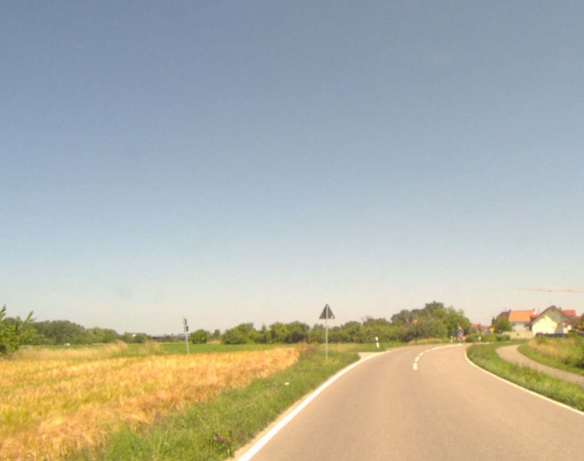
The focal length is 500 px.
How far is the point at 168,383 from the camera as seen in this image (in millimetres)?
13712

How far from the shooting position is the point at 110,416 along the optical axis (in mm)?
8220

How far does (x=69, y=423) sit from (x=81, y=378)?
895 cm

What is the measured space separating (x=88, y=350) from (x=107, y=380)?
15693 millimetres

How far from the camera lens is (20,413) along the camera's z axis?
10.8m

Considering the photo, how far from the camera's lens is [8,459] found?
5.78 m

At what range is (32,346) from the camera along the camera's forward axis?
3787cm

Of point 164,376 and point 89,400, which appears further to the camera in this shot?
point 164,376

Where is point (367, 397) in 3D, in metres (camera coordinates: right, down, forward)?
(1.93, 4.15, 11.81)

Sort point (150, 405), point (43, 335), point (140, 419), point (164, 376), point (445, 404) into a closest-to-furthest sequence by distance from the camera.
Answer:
point (140, 419)
point (150, 405)
point (445, 404)
point (164, 376)
point (43, 335)

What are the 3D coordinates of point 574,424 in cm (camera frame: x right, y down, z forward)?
(515, 344, 789)

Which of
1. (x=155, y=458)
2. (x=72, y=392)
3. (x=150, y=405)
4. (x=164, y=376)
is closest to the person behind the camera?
(x=155, y=458)

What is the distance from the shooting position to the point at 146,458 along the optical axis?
19.8 ft

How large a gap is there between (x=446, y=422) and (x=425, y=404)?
2.28m

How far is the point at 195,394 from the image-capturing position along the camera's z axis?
35.2 feet

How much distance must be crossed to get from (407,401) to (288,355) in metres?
10.8

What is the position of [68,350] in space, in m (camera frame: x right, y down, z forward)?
(-13.34, 7.52, 31.94)

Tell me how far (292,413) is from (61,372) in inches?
414

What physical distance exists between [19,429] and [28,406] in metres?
3.45

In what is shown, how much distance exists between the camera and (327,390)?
1346cm

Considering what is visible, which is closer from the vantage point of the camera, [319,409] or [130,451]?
[130,451]

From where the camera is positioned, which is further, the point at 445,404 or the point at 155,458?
the point at 445,404

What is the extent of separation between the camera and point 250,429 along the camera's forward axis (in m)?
7.45
